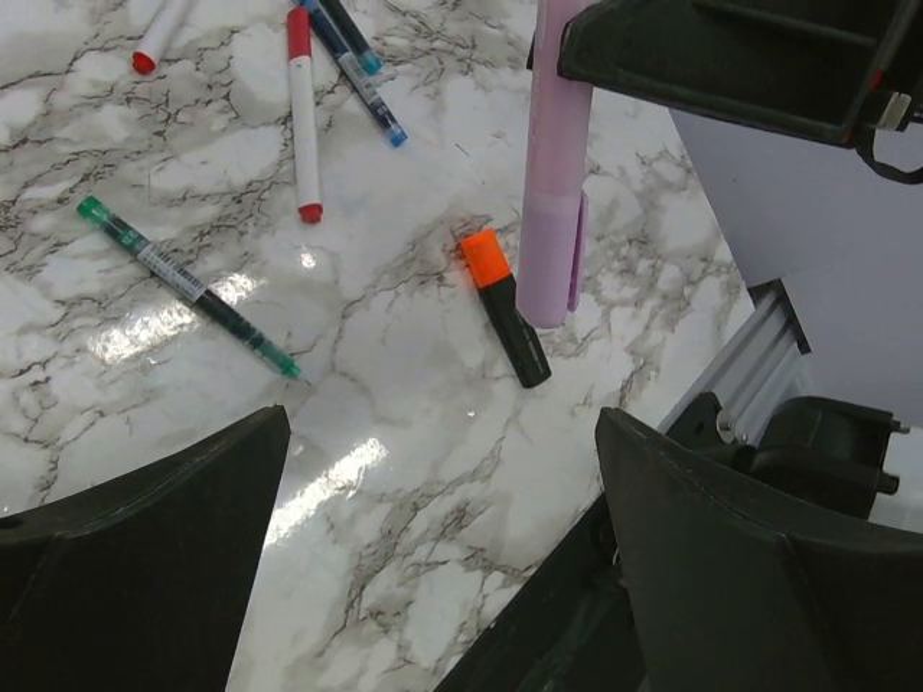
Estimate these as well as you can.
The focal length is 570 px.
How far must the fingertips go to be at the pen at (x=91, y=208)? 7.5 inches
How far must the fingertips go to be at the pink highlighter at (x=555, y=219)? 2.7 inches
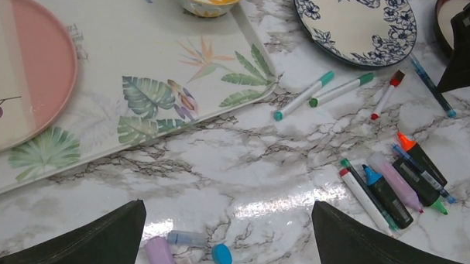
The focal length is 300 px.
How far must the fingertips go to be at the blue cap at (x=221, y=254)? 7.2 inches
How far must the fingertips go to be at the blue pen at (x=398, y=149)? 14.4 inches
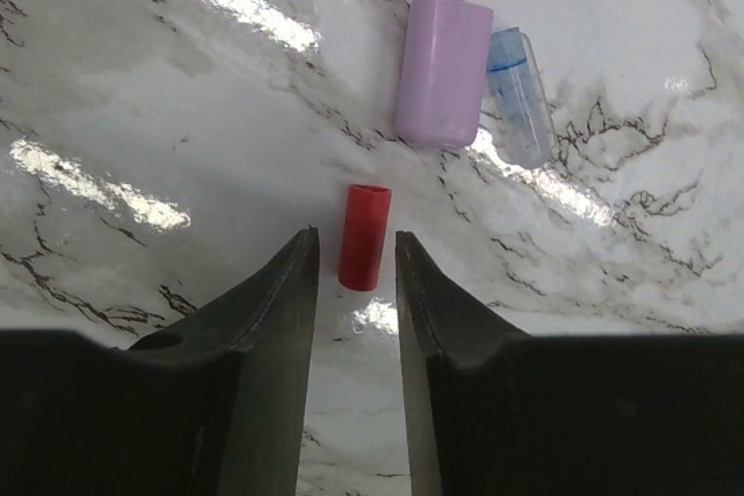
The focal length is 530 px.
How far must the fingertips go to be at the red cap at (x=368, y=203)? 0.5 inches
